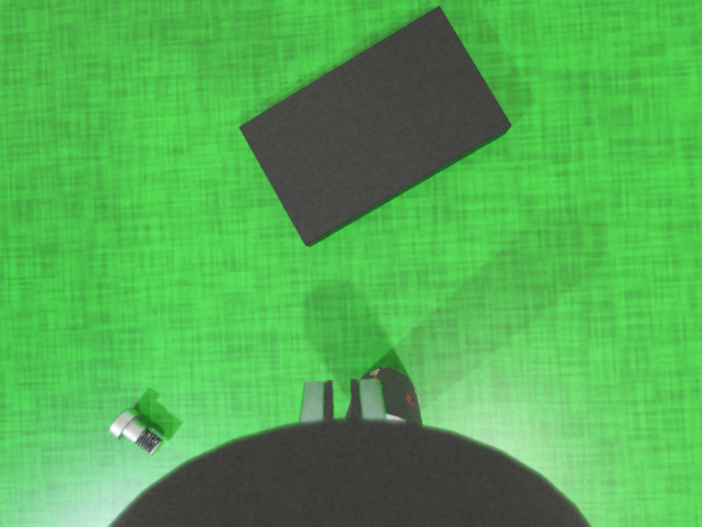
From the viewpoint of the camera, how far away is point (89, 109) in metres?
0.413

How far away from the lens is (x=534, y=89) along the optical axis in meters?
0.380

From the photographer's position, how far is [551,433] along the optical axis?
1.226ft

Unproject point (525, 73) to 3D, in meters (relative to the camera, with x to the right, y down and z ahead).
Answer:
(0.143, -0.155, 0.381)

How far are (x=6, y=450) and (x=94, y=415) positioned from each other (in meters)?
0.089

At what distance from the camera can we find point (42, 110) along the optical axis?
41.7 centimetres

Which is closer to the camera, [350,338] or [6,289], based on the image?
[350,338]

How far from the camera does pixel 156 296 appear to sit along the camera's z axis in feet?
1.328

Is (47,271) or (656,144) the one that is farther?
(47,271)

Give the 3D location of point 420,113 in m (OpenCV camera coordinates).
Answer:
(0.054, -0.117, 0.363)

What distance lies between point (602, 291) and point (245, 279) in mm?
293

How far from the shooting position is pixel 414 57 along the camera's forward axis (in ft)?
1.195

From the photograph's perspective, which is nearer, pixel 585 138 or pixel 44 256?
pixel 585 138

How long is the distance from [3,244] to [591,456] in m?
0.533

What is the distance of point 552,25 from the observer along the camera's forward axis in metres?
0.379

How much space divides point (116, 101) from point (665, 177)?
0.464 metres

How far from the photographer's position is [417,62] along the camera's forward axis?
0.364m
